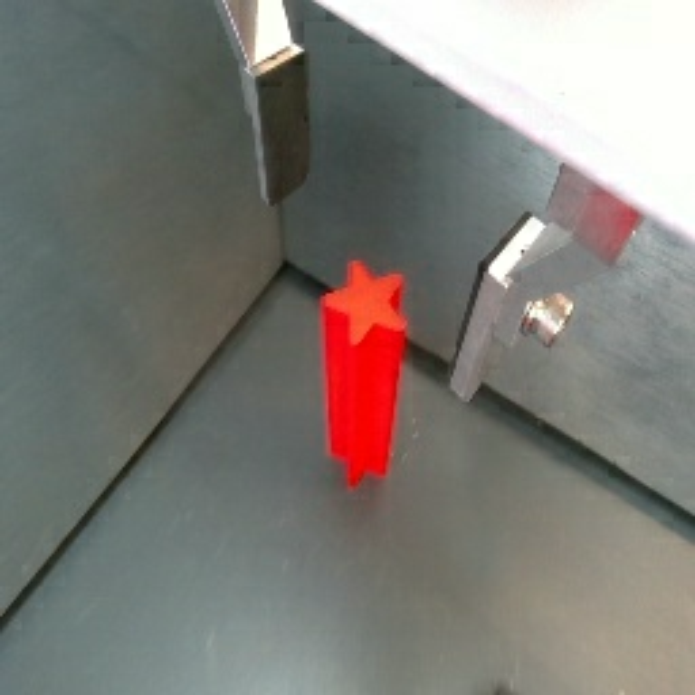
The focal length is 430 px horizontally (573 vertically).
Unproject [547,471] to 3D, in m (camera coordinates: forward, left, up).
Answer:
(0.246, -0.121, -0.052)

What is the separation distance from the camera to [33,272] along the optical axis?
0.219 metres

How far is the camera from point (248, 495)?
0.241 m

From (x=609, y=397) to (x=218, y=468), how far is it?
0.224 metres

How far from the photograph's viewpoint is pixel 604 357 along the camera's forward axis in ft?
0.770

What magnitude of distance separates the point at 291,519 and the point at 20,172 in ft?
0.646

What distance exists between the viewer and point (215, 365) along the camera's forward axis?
0.284m

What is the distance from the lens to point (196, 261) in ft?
0.900

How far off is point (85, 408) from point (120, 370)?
24 millimetres

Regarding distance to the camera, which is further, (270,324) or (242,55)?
(270,324)

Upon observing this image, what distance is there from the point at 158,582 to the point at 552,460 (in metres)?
0.225

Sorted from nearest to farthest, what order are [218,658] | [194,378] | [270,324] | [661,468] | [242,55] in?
[242,55] < [218,658] < [661,468] < [194,378] < [270,324]

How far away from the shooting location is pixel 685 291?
0.721 feet

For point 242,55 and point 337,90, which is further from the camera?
point 337,90

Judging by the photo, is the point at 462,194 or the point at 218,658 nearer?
the point at 218,658

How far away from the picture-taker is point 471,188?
0.855 ft

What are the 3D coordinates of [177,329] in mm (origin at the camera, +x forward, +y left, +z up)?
(265, 101, 10)

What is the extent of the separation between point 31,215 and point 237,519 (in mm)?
162

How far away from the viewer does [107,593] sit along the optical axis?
217mm

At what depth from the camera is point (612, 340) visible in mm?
233

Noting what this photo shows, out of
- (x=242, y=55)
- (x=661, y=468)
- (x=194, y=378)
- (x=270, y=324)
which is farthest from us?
(x=270, y=324)

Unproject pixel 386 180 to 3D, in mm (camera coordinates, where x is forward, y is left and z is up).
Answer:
(282, -32, 85)

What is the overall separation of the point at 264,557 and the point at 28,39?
0.240 meters
